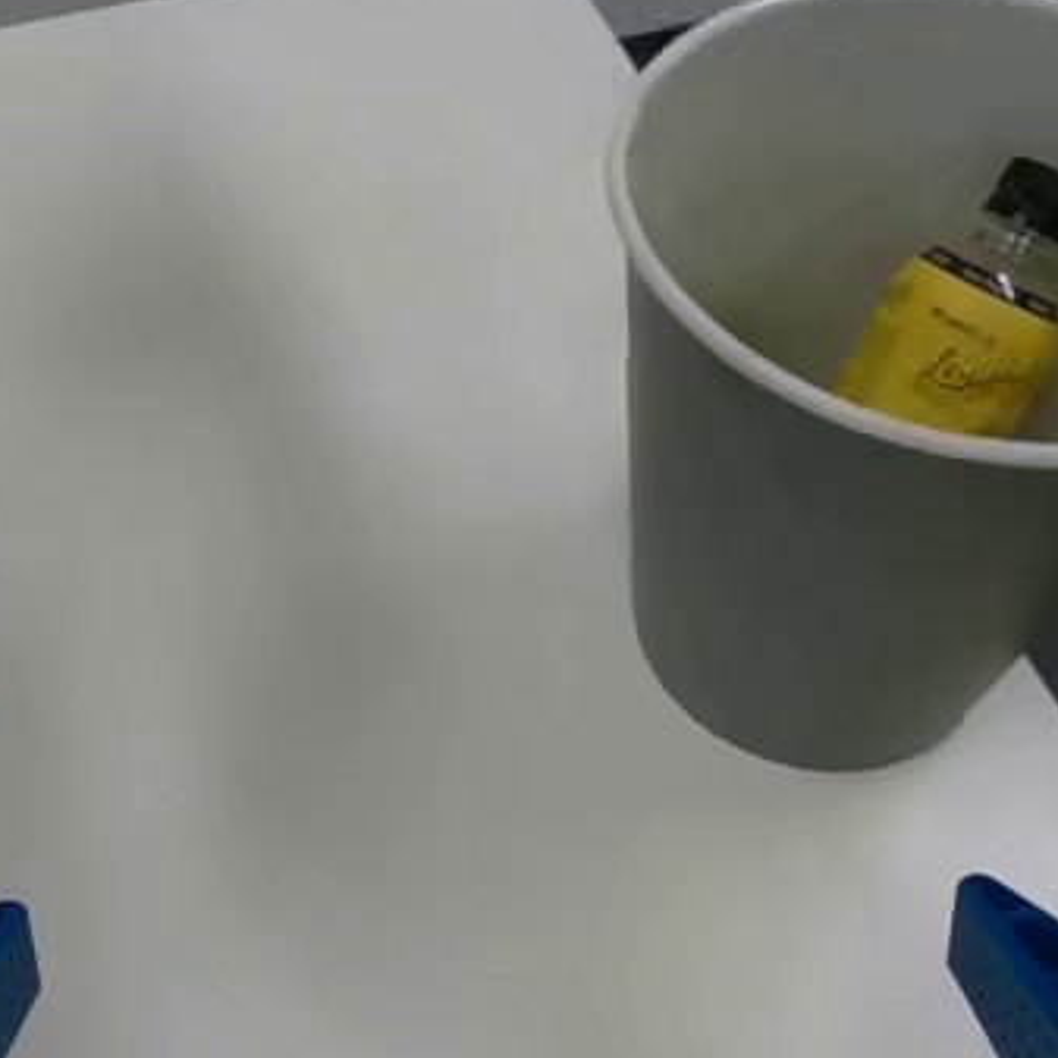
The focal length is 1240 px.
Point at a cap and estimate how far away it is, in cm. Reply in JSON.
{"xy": [1028, 193], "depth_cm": 42.0}
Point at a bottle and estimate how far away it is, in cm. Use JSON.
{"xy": [984, 324], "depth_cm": 41.3}
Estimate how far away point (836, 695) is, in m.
0.435
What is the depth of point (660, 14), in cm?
201.3
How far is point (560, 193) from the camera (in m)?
0.698
